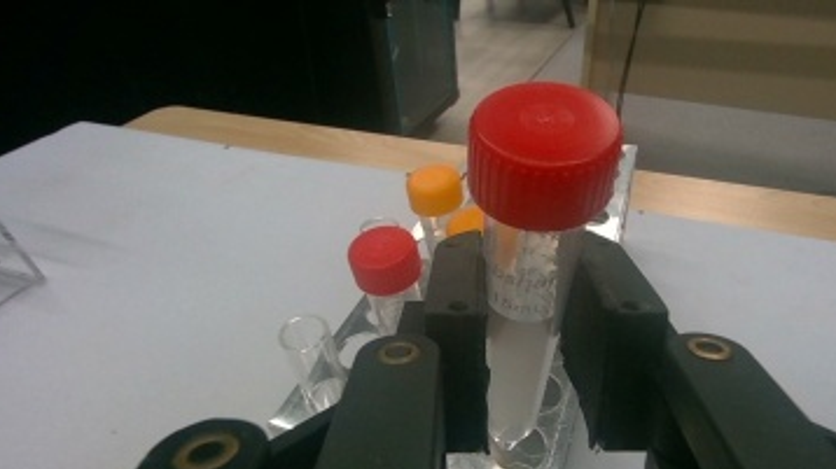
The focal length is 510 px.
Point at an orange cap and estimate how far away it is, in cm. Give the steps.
Pixel: (435, 180)
Endpoints: (430, 167), (438, 216)
Size in the image = √((438 - 430)² + (216 - 167)²) = 50 px
Real size ≈ 1.9 cm
Distance = focal length × real size / size in the image = 510 × 1.9 / 50 = 19.4 cm
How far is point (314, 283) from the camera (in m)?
0.342
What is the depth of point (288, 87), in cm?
140.7
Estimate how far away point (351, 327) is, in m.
0.210
